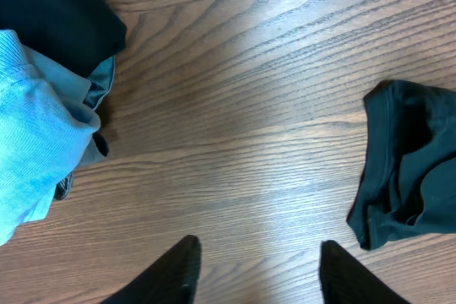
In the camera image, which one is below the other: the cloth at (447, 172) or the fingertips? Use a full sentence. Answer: In the camera image, the fingertips are below the cloth at (447, 172).
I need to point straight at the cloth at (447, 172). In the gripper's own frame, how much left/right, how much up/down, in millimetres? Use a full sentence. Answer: In gripper coordinates, pointing the fingers straight at the cloth at (447, 172) calls for a shift of 194mm right and 71mm down.
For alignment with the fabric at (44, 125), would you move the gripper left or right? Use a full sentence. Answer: The fabric at (44, 125) is positioned to the gripper's left.
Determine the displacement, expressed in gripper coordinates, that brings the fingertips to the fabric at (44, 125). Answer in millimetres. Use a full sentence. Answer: The TCP reaches the fabric at (44, 125) after a tool-frame translation of 96mm left, 30mm up and 43mm forward.
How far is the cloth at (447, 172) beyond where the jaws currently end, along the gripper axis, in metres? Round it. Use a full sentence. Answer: Counting only the direction the gripper points, the cloth at (447, 172) is ahead of the jaw tips by 0.17m.
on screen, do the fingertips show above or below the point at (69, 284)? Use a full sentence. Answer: In the frame, the fingertips are above the point at (69, 284).
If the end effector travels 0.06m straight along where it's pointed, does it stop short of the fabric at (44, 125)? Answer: no
